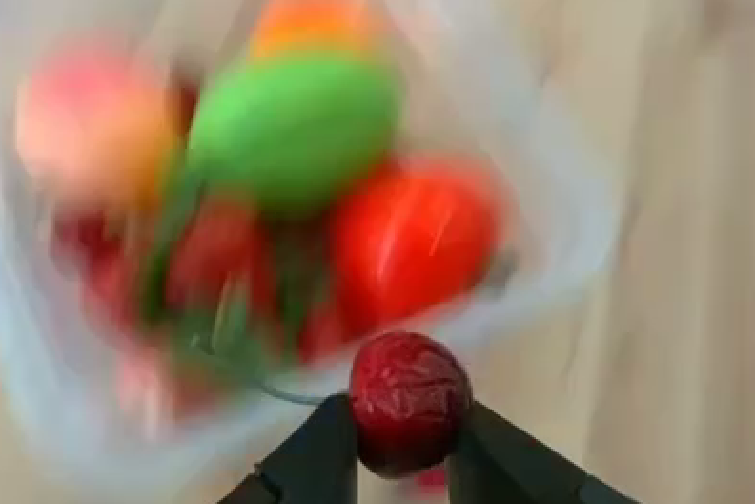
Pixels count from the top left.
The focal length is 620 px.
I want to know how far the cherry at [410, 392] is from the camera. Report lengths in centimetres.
Close to 9.3 cm.
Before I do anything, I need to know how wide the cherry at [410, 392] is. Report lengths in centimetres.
Just about 1.9 cm.
